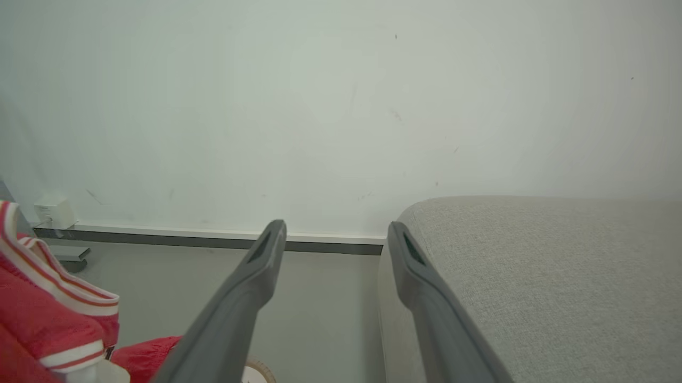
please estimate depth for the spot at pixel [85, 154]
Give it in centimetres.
Approximately 70.6 cm
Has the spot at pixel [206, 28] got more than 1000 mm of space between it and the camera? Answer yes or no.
No
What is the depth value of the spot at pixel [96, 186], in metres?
Approximately 0.756 m
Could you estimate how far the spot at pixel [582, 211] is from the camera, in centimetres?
Approximately 36.5 cm
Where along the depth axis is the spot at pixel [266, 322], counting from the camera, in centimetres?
Approximately 61.4 cm
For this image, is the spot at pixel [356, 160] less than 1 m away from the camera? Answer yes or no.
Yes
